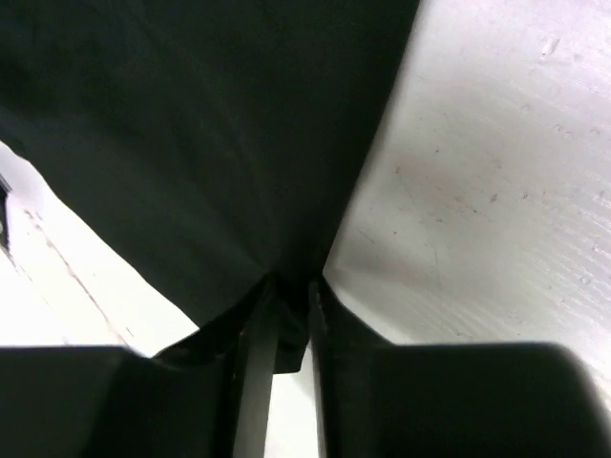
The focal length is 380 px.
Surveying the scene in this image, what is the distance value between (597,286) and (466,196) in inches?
1.65

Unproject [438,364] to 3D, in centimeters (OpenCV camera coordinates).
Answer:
(1.1, 1.2, 3.3)

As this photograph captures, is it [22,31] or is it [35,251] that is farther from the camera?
[35,251]

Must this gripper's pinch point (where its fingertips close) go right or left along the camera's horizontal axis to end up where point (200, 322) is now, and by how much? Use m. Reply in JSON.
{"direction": "left", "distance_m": 0.058}

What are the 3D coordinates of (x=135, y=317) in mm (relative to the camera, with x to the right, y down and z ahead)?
(-130, 64, 282)

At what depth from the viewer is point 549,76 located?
0.10 m

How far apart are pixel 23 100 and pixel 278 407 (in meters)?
0.28

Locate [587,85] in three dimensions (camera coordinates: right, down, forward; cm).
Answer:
(6.8, -3.6, 9.1)

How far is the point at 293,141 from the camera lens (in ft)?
0.47

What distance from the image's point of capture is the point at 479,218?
4.50 inches

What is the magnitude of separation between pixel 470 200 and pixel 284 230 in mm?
74

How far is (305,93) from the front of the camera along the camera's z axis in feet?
0.45

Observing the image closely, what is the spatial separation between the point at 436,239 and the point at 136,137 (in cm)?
16.7

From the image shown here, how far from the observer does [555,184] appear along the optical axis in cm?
10.1

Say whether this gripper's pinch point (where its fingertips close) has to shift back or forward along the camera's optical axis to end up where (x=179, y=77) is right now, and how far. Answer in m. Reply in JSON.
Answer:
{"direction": "forward", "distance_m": 0.027}

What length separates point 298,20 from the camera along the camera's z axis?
0.13m

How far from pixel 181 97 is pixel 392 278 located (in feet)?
0.42

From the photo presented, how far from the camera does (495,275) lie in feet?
0.38

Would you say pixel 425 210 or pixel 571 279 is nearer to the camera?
pixel 571 279

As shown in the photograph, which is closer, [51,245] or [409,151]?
[409,151]

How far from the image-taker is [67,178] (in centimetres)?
27.2

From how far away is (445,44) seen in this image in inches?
4.22

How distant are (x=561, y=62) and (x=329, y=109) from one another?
0.223ft

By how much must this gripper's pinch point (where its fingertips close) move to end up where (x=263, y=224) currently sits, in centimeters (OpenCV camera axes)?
(-1.4, -2.2, 1.5)

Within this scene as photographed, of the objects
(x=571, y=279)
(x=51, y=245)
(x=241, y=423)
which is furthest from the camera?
(x=51, y=245)

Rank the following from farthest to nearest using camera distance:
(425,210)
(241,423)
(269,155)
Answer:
(269,155) > (425,210) > (241,423)

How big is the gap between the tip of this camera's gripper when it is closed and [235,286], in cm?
5.1
